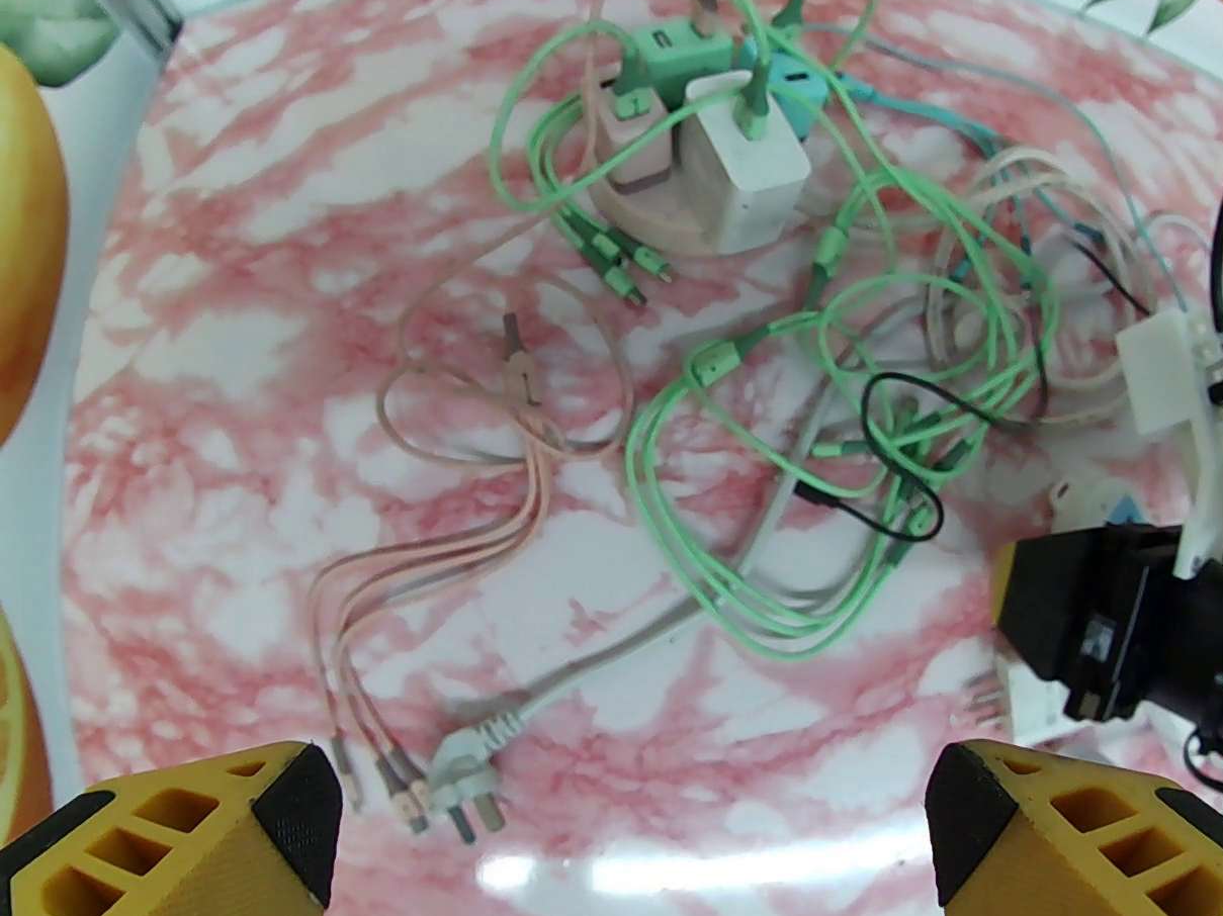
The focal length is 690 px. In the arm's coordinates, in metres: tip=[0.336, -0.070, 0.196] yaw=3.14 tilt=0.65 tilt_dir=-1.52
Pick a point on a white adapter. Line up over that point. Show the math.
White adapter: at (744, 185)
Going straight down, the gripper lands at: (612, 647)
Offset right in the picture ≈ 0.048 m
Offset up in the picture ≈ 0.162 m
Picture right, in the arm's axes = (cos(yaw), sin(yaw)) = (cos(3.14), sin(3.14)) = (-1.000, 0.002)
Picture up, in the arm's axes = (-sin(yaw), cos(yaw)) = (-0.002, -1.000)
Move = offset right * picture right + offset up * picture up = 0.048 * (-1.000, 0.002) + 0.162 * (-0.002, -1.000) = (-0.048, -0.162) m
New position = tip + move = (0.336, -0.070) + (-0.048, -0.162) = (0.288, -0.232) m
Distance to move = sqrt((-0.048)^2 + (-0.162)^2) = 0.169 m
Already lined up (within 0.02 m)? 0.169 >= 0.02, so no
